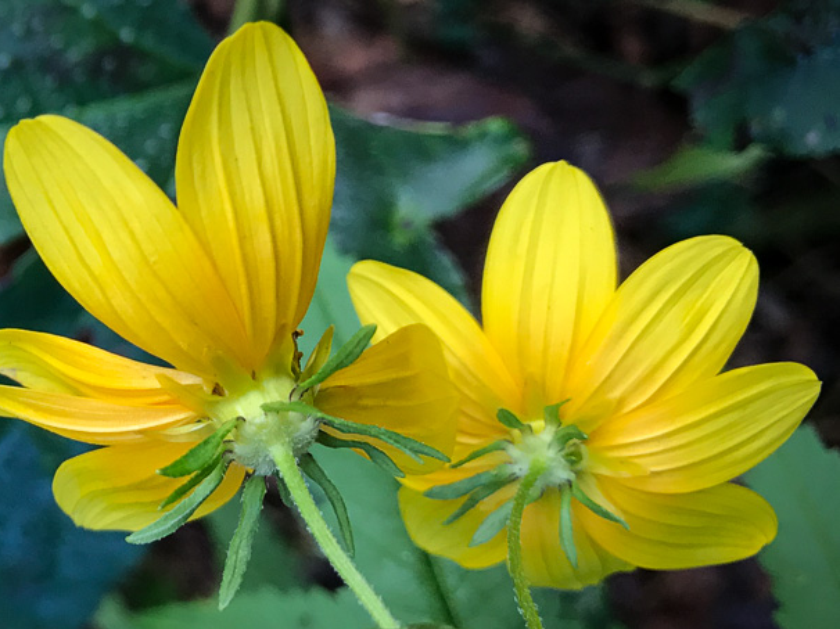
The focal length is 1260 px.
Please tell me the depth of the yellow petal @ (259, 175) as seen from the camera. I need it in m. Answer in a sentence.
The scene depth at the yellow petal @ (259, 175) is 0.085 meters.
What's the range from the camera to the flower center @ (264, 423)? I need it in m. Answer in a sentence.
The flower center @ (264, 423) is at a depth of 0.089 meters.
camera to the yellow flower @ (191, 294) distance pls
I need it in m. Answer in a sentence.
The estimated depth of the yellow flower @ (191, 294) from the camera is 0.086 meters.
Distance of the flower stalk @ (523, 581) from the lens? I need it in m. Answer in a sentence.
As far as I can tell, the flower stalk @ (523, 581) is 0.087 meters from the camera.
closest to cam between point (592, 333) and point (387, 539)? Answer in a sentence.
Depth-wise, of point (592, 333) and point (387, 539), the nearer is point (592, 333).
